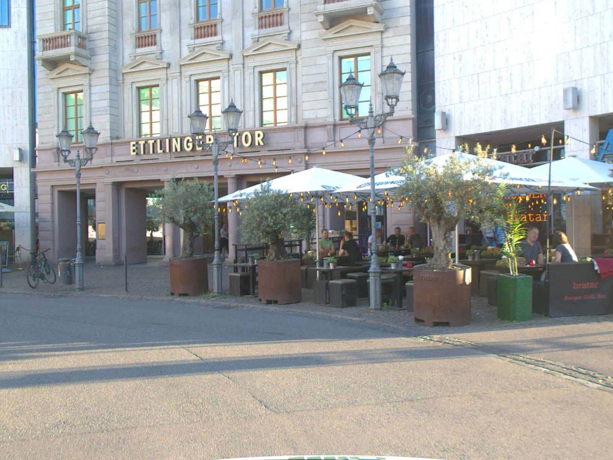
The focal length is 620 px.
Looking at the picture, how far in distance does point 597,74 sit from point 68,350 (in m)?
15.0

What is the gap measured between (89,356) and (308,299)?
22.1 feet

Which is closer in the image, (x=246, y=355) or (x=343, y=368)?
(x=343, y=368)

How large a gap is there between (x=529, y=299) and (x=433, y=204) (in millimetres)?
2275

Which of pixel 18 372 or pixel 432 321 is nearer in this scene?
pixel 18 372

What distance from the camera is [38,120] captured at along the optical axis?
89.4 feet

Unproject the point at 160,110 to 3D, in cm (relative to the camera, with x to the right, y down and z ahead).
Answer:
(-602, -467, 2549)

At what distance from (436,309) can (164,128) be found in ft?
58.9

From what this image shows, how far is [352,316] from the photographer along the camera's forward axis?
11160mm

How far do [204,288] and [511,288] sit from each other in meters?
7.87

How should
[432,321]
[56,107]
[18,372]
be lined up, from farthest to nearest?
[56,107]
[432,321]
[18,372]

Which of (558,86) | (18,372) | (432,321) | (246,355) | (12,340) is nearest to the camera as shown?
(18,372)

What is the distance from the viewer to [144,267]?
77.5 feet

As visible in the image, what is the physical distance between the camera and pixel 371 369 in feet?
21.9

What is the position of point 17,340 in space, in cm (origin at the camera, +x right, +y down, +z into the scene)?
(-415, 151, 888)

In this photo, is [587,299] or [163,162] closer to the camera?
[587,299]

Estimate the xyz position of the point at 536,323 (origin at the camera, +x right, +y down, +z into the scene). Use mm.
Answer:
(3667, 1412, 9861)

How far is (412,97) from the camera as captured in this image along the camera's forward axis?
20809 millimetres

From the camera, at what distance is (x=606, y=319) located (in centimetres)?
1003

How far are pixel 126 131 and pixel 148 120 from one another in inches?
43.1

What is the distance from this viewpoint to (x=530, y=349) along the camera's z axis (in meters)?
7.77

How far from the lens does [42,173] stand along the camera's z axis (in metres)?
27.2

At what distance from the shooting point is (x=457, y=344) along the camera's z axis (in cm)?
831
